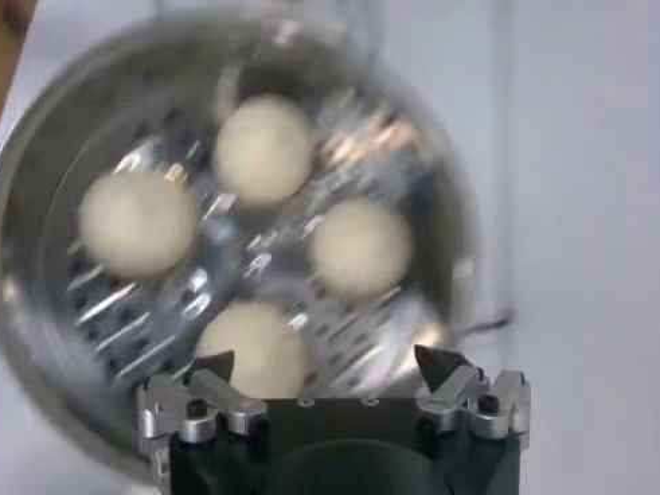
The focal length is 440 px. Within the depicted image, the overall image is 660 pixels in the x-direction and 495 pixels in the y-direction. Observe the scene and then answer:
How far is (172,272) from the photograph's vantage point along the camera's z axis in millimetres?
316

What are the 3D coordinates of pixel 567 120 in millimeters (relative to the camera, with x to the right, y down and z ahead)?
(329, -176, 632)

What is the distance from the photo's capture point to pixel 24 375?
8.50 inches

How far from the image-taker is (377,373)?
1.089 ft

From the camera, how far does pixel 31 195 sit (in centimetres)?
27.0

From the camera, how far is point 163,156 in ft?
1.101

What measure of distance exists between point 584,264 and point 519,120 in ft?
0.681

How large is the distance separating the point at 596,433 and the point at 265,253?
0.460 m

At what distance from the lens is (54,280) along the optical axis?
11.41 inches

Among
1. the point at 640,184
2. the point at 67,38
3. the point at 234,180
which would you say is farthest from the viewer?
the point at 640,184

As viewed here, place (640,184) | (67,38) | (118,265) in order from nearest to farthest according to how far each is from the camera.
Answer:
(118,265) → (67,38) → (640,184)

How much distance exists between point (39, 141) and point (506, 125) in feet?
1.817

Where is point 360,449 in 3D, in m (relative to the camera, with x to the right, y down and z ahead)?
(0.009, 0.060, 0.131)

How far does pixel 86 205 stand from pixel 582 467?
575mm

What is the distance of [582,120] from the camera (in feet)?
2.093

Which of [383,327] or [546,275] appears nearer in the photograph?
[383,327]

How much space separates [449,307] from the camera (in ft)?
0.949

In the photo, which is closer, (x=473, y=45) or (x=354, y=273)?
(x=354, y=273)

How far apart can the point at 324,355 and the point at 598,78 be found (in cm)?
60.8

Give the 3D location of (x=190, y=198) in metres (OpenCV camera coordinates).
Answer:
(-0.098, -0.034, 0.306)

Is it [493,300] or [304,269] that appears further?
[493,300]

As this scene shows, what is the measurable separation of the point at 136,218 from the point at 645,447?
621 mm

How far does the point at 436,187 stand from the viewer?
0.320 metres
